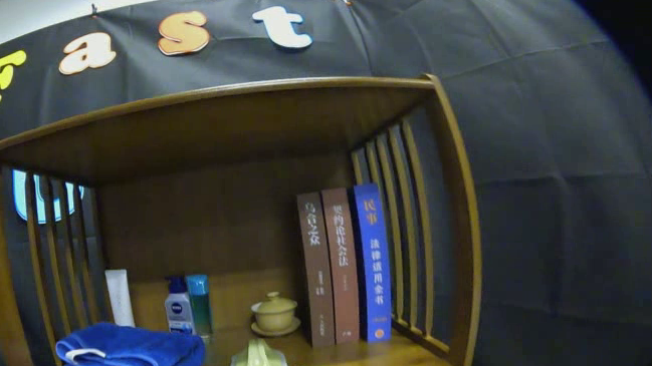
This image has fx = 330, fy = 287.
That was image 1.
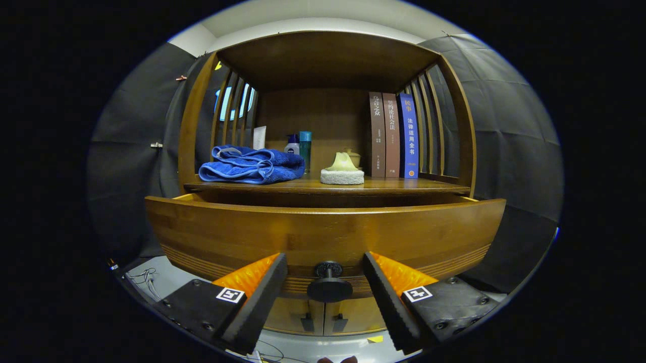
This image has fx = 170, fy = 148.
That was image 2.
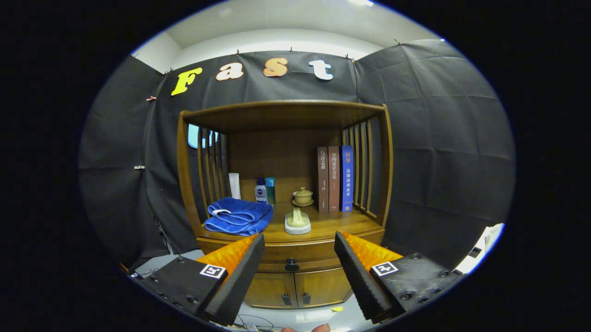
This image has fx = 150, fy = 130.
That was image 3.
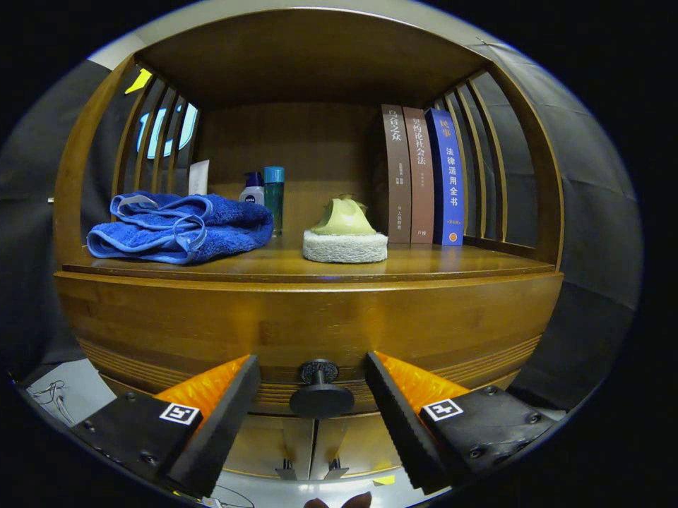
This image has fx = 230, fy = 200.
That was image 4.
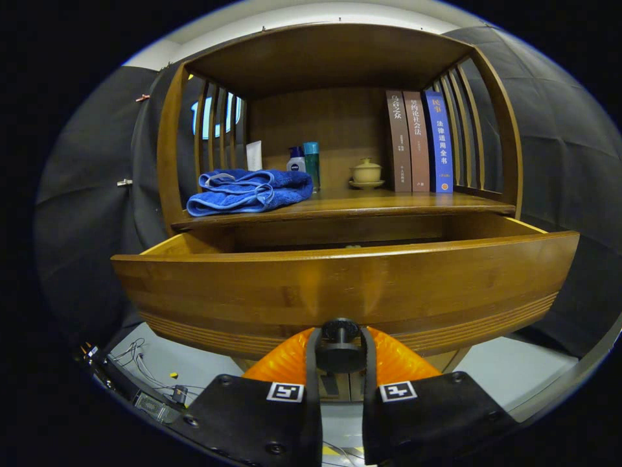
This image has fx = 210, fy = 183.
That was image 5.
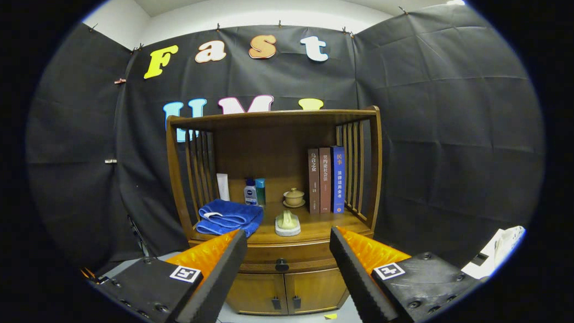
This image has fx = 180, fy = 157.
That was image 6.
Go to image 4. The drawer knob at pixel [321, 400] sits 9.9 centimetres from the camera.
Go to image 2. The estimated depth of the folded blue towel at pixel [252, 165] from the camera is 25.9 centimetres.
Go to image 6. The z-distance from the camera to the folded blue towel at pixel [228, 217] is 49.8 centimetres.
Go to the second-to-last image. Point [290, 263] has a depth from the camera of 14.6 centimetres.
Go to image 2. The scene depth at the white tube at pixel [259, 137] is 46.5 centimetres.
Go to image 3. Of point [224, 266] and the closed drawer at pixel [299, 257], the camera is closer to point [224, 266].
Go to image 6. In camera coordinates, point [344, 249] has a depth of 10.1 centimetres.
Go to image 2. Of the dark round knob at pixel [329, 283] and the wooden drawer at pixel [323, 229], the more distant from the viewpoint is the wooden drawer.
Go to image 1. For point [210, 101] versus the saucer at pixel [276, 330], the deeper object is the saucer at pixel [276, 330].
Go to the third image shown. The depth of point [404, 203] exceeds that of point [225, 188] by 17.5 centimetres.
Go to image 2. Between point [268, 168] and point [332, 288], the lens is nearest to point [332, 288].
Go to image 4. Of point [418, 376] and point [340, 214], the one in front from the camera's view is point [418, 376].
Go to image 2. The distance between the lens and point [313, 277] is 13.7 centimetres.
